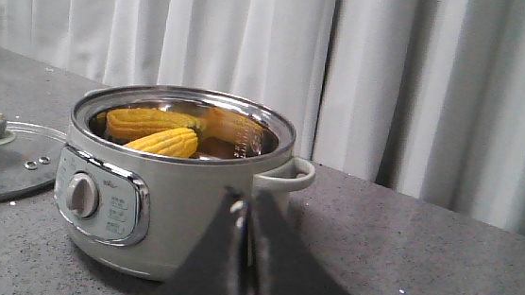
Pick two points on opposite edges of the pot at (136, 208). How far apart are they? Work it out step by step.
Actual span: about 25.9 cm
Edge pixels: (65, 221), (265, 107)
Span in the image = sqrt((265 - 65)^2 + (221 - 107)^2) = 230 px
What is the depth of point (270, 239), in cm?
8.3
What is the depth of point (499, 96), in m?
0.686
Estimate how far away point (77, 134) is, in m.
0.432
